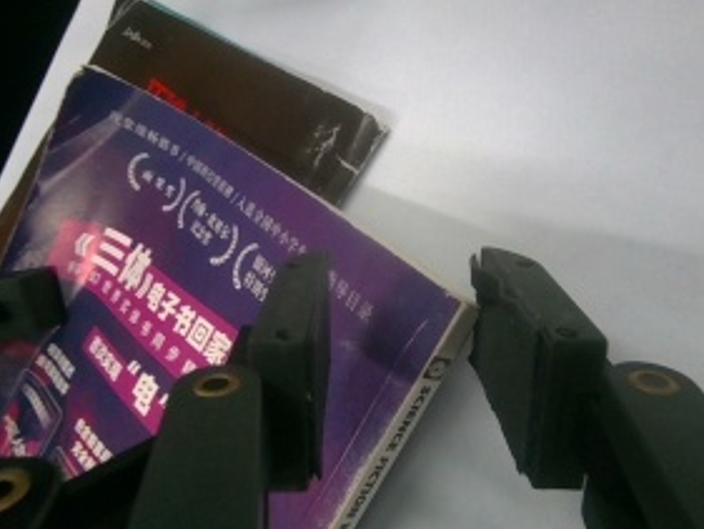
Prompt: does the camera sit more than 20cm from the surface at (349, 470)
(A) No
(B) Yes
Response: A

Prompt: depth from camera for the surface at (239, 131)
(A) 47cm
(B) 12cm
(C) 19cm
(D) 30cm
Response: C

Prompt: Need depth of the surface at (256, 186) from the camera.
(A) 11cm
(B) 17cm
Response: B

Prompt: camera to the surface at (326, 6) distance pls
(A) 58cm
(B) 19cm
(C) 33cm
(D) 101cm
Response: B

Prompt: Camera-to-surface at (131, 462) range?
(A) 1cm
(B) 6cm
(C) 3cm
(D) 13cm
Response: B

Prompt: Guess how far the surface at (13, 216) is from the lens.
(A) 46cm
(B) 29cm
(C) 19cm
Response: B

Prompt: Estimate the true distance between the surface at (131, 462) and the surface at (256, 186).
(A) 2cm
(B) 12cm
(C) 5cm
Response: B

Prompt: How far are the surface at (549, 457) and the surface at (326, 6) from each other?
(A) 16cm
(B) 5cm
(C) 9cm
Response: A

